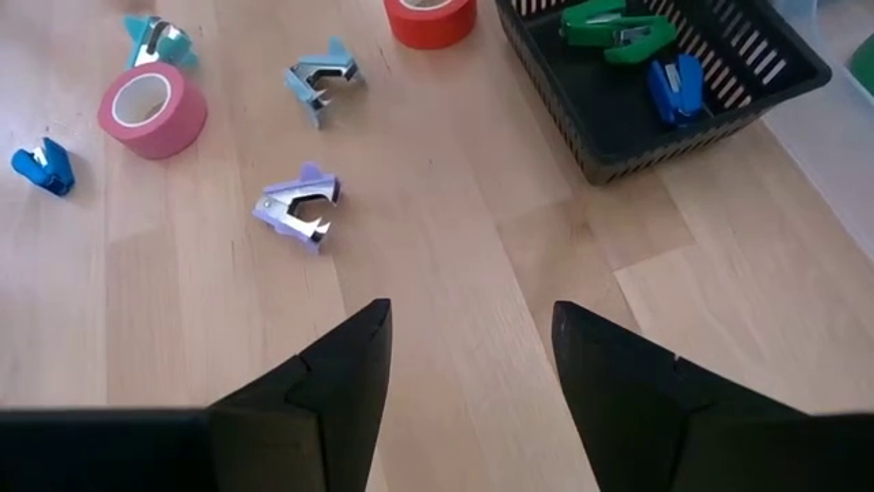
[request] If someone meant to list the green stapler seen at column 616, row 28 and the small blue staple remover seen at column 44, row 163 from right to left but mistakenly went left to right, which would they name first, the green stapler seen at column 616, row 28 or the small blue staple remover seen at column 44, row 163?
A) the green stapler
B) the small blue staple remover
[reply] B
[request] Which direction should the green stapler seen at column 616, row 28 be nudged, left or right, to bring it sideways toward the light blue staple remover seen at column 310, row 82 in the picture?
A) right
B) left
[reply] B
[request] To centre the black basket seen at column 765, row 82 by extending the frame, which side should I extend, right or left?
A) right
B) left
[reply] A
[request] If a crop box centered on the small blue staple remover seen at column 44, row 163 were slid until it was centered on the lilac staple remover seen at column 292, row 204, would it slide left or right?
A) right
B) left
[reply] A
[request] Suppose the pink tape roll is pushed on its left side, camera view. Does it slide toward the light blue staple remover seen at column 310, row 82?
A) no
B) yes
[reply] B
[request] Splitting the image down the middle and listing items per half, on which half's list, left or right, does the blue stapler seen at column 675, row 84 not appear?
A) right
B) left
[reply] B
